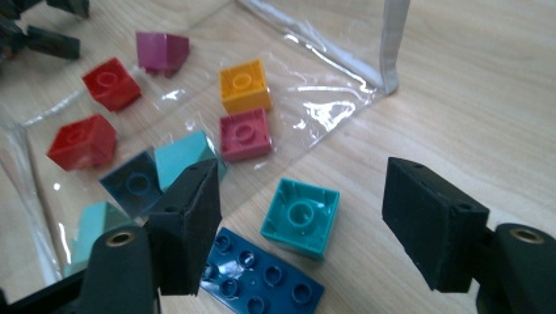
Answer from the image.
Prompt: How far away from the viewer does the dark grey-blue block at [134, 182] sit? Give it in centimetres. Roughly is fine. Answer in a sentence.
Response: From where the picture was taken, the dark grey-blue block at [134, 182] is about 17 centimetres away.

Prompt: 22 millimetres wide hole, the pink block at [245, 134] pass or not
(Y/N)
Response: N.

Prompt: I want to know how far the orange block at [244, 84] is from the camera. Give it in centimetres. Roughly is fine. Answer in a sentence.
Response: From the viewpoint of this photo, the orange block at [244, 84] is 20 centimetres away.

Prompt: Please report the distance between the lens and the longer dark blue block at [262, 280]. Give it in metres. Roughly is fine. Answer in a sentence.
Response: In camera coordinates, the longer dark blue block at [262, 280] has a depth of 0.14 metres.

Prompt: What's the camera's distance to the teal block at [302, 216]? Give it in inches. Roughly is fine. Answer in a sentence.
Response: The camera sees the teal block at [302, 216] at a depth of 6 inches.

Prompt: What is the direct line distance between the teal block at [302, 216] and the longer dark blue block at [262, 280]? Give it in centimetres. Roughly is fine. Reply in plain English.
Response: Straight-line distance, the teal block at [302, 216] to the longer dark blue block at [262, 280]: 4 centimetres.

